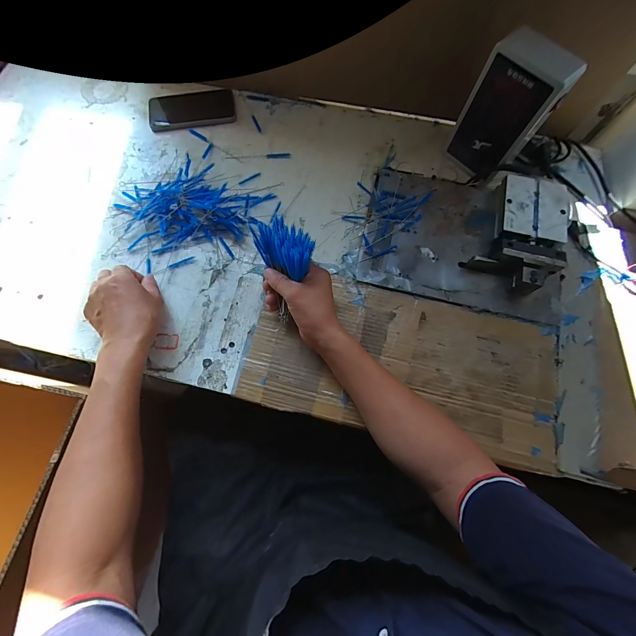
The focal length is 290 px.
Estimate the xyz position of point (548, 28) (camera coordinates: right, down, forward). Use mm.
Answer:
(319, -400, 407)

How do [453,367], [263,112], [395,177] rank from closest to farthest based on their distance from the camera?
[453,367] → [395,177] → [263,112]

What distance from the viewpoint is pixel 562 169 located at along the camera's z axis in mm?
541

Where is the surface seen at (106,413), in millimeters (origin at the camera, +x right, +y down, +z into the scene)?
(-228, 103, 317)

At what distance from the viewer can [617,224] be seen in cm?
52.0

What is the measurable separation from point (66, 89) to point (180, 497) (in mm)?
818

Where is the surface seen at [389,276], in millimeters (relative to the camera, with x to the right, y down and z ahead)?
(114, -66, 467)

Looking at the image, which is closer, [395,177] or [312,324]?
[312,324]

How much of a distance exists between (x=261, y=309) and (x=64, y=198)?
1.342 ft

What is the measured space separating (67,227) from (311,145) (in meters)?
0.449

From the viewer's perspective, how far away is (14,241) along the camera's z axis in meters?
0.490

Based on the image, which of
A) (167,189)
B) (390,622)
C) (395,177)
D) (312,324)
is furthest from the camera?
(395,177)

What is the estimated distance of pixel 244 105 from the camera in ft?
1.920

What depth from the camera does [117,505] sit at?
28.6 cm

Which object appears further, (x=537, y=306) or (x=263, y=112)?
(x=263, y=112)

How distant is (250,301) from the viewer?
18.33 inches

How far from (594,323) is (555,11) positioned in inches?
17.29

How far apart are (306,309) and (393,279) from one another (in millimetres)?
171

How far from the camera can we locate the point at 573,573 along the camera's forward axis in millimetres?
209

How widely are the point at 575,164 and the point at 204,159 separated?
2.269 feet

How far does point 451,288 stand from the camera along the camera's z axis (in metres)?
0.463

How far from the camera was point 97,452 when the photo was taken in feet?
0.969

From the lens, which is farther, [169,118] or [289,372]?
[169,118]
